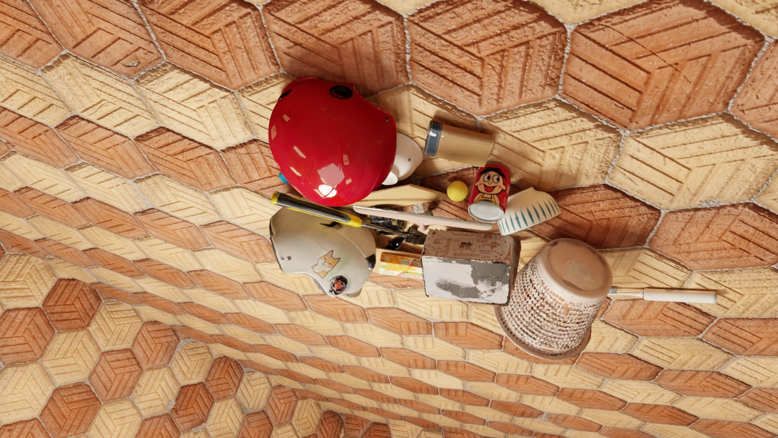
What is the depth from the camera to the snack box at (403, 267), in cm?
138.8
